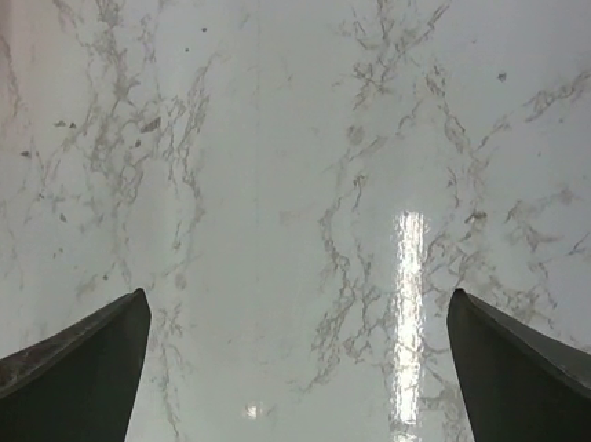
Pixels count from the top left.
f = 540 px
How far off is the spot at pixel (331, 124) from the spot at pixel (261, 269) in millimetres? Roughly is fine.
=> Around 118 millimetres.
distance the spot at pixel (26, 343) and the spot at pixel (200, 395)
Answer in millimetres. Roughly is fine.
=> Straight line: 247 millimetres.
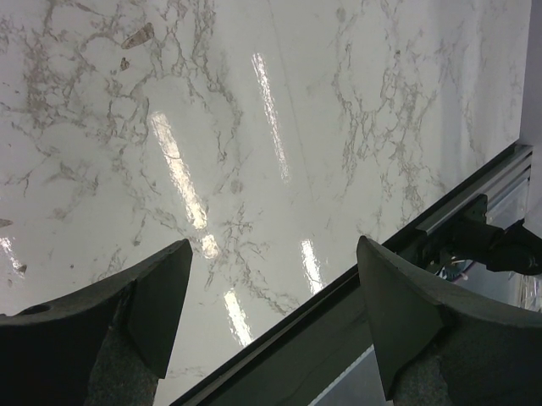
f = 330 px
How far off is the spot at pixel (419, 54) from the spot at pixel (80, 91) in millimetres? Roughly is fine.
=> Around 370 millimetres.
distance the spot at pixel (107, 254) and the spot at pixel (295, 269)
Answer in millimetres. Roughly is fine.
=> Straight line: 191 millimetres.
